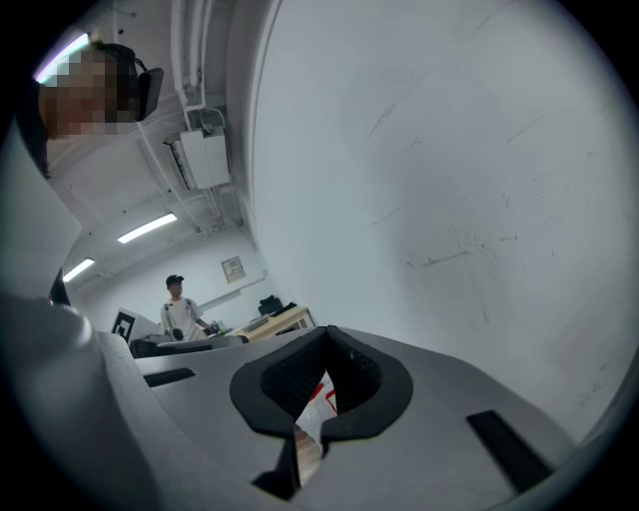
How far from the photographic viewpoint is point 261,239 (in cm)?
216.3

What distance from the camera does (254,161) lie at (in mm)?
1186

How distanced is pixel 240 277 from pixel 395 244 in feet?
11.291

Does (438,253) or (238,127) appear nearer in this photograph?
(438,253)

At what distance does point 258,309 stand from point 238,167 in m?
2.689

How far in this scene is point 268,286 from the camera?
3.246 metres

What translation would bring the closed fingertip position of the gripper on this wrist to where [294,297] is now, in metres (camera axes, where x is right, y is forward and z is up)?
(-0.326, 1.502, -0.452)

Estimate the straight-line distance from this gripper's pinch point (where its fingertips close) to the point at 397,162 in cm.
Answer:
29.9

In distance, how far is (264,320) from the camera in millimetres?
1322

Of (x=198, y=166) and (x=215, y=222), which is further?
(x=215, y=222)

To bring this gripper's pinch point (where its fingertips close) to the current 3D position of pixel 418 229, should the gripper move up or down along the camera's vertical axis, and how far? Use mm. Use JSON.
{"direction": "up", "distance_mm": 97}

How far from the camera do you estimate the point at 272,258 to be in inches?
74.94

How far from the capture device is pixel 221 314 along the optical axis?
2.663 meters

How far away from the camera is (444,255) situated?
0.232 meters

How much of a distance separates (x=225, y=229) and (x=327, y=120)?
12.317 feet

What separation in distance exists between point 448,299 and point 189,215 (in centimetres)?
367.2

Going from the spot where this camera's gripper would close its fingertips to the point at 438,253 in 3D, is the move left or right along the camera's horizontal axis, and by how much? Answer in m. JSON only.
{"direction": "right", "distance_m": 0.218}

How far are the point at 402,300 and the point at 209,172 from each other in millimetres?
2529

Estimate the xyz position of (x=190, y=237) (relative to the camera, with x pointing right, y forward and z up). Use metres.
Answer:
(-2.999, 2.728, 0.339)

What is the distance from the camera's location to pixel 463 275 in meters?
0.209

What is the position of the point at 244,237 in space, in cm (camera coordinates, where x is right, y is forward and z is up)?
(-192.0, 336.7, 36.3)

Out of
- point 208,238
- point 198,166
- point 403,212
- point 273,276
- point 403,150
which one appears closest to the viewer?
point 403,150

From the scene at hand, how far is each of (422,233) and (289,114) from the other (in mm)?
664

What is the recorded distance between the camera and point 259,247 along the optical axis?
2.802 m

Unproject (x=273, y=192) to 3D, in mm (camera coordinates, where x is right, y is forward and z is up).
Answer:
(-353, 973, 414)

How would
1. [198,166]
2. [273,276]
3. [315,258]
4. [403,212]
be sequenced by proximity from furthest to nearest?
[273,276], [198,166], [315,258], [403,212]

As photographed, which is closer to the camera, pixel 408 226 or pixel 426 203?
pixel 426 203
